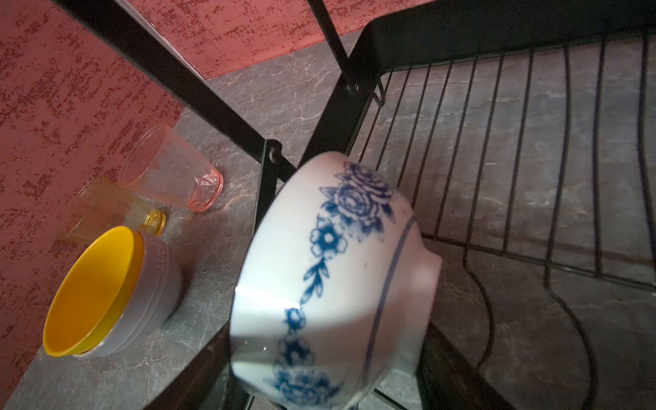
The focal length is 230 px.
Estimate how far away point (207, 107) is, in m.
0.10
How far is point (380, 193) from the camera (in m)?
0.09
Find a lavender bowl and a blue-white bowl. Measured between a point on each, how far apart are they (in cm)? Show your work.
Lavender bowl: pixel (156, 284), depth ≈ 22.3 cm
Blue-white bowl: pixel (330, 276), depth ≈ 7.2 cm
Offset across the image ≈ 17.3 cm
Depth offset = 22.3 - 7.2 = 15.1 cm
Distance = √(offset across the image² + depth offset²) = √(17.3² + 15.1²) = 23.0 cm
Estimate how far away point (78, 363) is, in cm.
31.0
